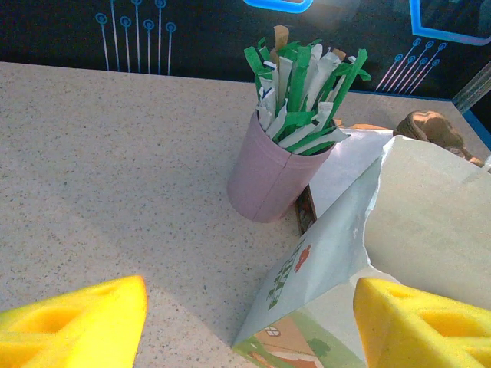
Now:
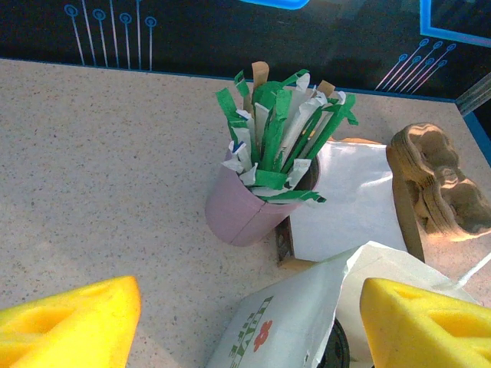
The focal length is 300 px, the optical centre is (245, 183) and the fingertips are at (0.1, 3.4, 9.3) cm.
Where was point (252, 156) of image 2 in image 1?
[277, 111]
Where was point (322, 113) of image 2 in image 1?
[336, 78]
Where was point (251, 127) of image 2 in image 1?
[275, 80]
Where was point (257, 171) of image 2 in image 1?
[285, 112]
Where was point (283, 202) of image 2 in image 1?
[308, 149]
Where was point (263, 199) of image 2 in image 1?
[289, 150]
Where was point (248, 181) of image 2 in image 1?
[277, 127]
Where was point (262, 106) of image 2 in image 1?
[286, 59]
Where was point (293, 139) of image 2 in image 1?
[314, 94]
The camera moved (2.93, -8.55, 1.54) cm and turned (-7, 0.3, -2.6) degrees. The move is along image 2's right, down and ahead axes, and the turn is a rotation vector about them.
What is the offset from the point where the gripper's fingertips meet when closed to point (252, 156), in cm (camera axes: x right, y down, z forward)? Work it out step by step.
Same point in image 1: (277, 111)
Lens distortion: small
Corrected for the turn = (277, 111) rotated by (7, -0.3, 2.6) degrees = (281, 73)
Shift in y = 73 - 156 = -83 px
Pixels from centre = 73 - 183 = -110 px
Depth = (focal length · move down - pixels from centre · move ahead) / shift = (300 · (-8.55) - (-110) · 1.54) / (-83) = (-2565 - (-169.4)) / (-83) = -2395.6 / (-83) = 28.9 cm
Right of the camera = (x - centre x) · depth / focal length = (252 - 245) · 28.9 / 300 = 0.7 cm
Down from the camera = (y - centre y) · depth / focal length = (156 - 183) · 28.9 / 300 = -2.6 cm
From the fingertips = (right, down, depth) - fingertips = (0.7, -2.6, 28.9) - (0.1, 3.4, 9.3) = (0.6, -6.0, 19.6) cm
Between the fingers? no
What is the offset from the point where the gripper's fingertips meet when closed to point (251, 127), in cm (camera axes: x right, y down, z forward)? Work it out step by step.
Same point in image 1: (275, 80)
Lens distortion: small
Corrected for the turn = (275, 80) rotated by (7, -0.3, 2.6) degrees = (281, 39)
Shift in y = 39 - 127 = -88 px
Pixels from centre = 39 - 183 = -144 px
Depth = (focal length · move down - pixels from centre · move ahead) / shift = (300 · (-8.55) - (-144) · 1.54) / (-88) = (-2565 - (-221.76)) / (-88) = -2343.24 / (-88) = 26.6 cm
Right of the camera = (x - centre x) · depth / focal length = (251 - 245) · 26.6 / 300 = 0.5 cm
Down from the camera = (y - centre y) · depth / focal length = (127 - 183) · 26.6 / 300 = -5.0 cm
From the fingertips = (right, down, depth) - fingertips = (0.5, -5.0, 26.6) - (0.1, 3.4, 9.3) = (0.4, -8.4, 17.3) cm
Between the fingers? no
